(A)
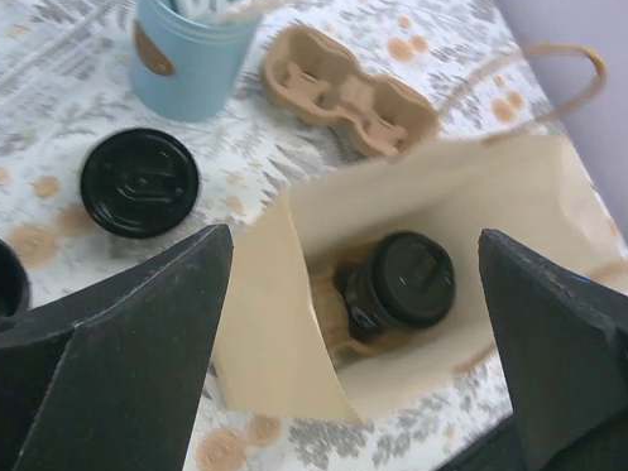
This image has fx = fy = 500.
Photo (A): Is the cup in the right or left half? left
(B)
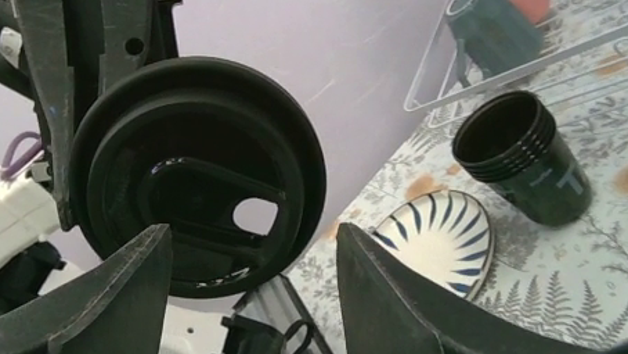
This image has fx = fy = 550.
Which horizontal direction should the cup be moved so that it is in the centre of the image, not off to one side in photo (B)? left
